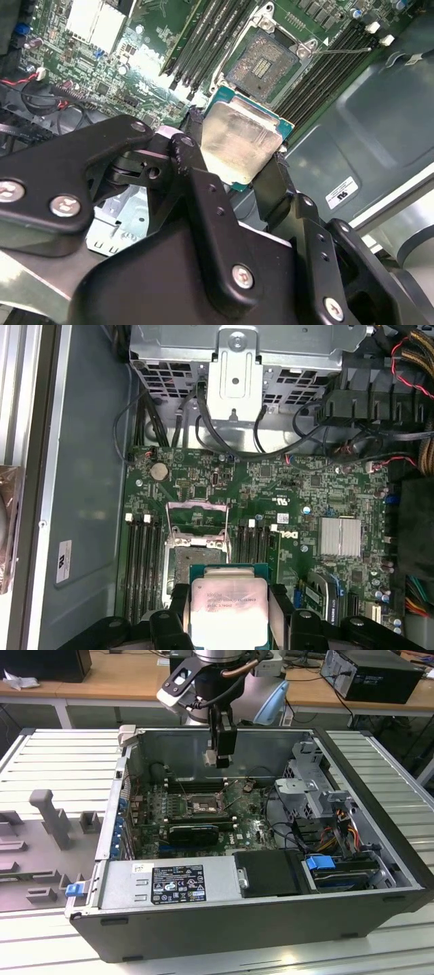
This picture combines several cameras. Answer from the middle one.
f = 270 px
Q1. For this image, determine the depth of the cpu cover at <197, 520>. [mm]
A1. 312 millimetres from the camera.

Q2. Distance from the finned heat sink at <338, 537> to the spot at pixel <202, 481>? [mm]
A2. It comes to 164 millimetres.

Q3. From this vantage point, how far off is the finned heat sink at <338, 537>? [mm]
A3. 301 millimetres from the camera.

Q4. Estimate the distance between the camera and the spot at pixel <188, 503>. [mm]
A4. The depth is 311 millimetres.

